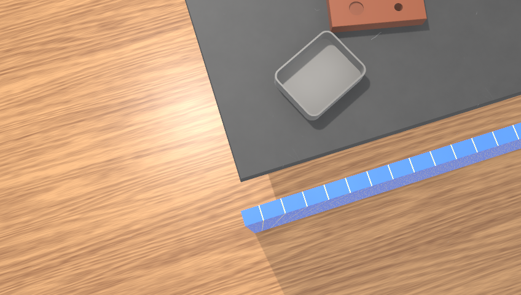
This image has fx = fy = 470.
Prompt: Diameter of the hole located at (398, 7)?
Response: Roughly 0.015m.

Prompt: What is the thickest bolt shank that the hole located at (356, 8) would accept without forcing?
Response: Roughly 0.025m.

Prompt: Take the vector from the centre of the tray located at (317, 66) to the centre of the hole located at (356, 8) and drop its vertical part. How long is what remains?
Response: Roughly 0.133m.

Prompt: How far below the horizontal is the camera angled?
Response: Roughly 79 degrees.

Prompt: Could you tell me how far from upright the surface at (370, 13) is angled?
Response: Roughly 90 degrees.

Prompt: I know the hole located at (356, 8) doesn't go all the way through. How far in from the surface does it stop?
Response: Roughly 0.003m.

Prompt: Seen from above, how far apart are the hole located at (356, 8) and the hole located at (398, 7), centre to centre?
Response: Roughly 0.072m.

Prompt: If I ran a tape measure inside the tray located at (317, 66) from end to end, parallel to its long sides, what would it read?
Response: Roughly 0.120m.

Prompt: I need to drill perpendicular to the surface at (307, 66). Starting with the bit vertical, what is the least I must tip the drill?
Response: Roughly 0 degrees.

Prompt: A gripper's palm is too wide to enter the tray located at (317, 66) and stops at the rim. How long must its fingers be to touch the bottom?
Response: Roughly 0.025m.

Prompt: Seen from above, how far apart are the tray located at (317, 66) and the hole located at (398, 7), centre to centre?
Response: Roughly 0.180m.

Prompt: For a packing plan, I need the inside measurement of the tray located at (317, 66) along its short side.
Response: Roughly 0.095m.

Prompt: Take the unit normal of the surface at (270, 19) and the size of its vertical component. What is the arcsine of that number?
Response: Roughly 90 degrees.

